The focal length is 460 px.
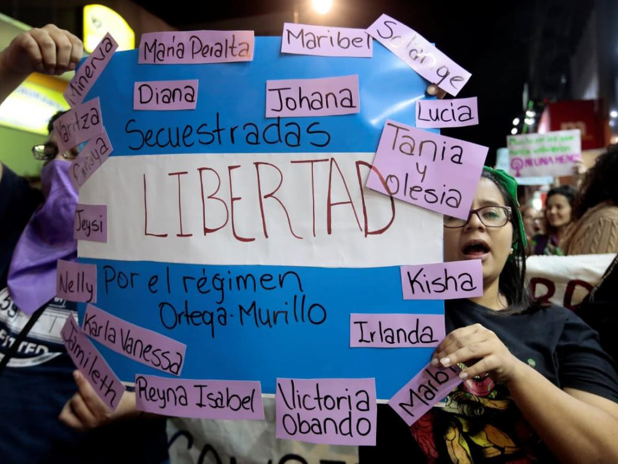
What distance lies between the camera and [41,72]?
3.47 ft

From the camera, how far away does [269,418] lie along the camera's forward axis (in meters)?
1.21

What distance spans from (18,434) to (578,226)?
237 cm

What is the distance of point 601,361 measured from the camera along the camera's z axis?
3.36ft

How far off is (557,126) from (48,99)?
23.9 ft

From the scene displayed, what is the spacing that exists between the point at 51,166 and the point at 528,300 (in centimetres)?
130

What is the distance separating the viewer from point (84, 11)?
325cm

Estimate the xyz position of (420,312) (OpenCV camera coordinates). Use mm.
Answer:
(210, 152, 860)

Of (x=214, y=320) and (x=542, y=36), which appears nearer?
(x=214, y=320)

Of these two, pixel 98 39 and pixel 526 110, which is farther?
pixel 526 110

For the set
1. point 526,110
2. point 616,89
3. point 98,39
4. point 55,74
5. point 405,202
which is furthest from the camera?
point 526,110

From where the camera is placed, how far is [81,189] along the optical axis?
1.02m

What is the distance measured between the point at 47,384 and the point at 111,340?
11.1 inches

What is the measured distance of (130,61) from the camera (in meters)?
0.97

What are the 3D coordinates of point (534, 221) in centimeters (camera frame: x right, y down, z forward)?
(290, -13, 587)

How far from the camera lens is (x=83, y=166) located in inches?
40.0

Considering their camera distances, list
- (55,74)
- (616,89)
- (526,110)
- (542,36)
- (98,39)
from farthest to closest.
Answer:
(526,110), (542,36), (616,89), (98,39), (55,74)

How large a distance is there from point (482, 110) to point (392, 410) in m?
12.8

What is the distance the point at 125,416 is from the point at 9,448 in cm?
29

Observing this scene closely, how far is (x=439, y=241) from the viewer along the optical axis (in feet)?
2.79

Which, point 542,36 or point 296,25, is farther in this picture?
point 542,36

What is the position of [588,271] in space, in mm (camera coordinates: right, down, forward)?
(999, 143, 1631)

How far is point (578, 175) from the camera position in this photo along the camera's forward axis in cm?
348
